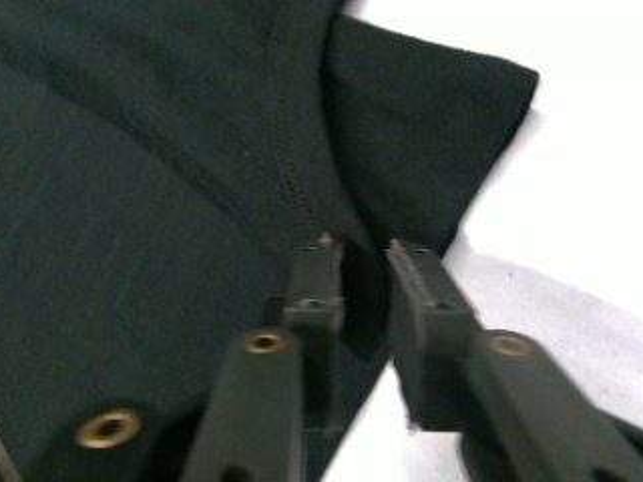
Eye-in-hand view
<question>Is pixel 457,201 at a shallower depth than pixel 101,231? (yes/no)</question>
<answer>Yes.</answer>
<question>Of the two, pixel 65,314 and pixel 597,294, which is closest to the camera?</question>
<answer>pixel 597,294</answer>
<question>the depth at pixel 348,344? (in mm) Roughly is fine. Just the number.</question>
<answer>107</answer>
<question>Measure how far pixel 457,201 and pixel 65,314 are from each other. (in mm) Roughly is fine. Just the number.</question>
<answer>163</answer>
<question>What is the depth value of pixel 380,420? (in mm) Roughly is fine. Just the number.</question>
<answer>117</answer>
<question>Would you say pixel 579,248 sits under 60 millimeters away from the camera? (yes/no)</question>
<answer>No.</answer>
